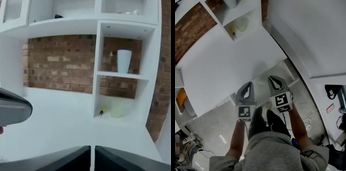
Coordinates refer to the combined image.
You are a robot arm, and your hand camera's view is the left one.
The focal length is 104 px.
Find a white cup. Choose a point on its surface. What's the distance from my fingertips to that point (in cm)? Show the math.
Where the fingertips would meet: pixel (88, 145), depth ≈ 10.7 cm
White cup: pixel (124, 60), depth ≈ 53.8 cm
Ahead = object depth − fingertip depth = 53.8 − 10.7 = 43.1 cm
Right of the fingertips ≈ 16.6 cm
Down from the fingertips ≈ -24.6 cm
Straight-line distance = √(ahead² + right² + down²) = √(43.1² + 16.6² + (-24.6)²) = 52.3 cm
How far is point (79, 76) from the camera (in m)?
0.840
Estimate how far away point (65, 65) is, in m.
0.834
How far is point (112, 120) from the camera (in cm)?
55.4
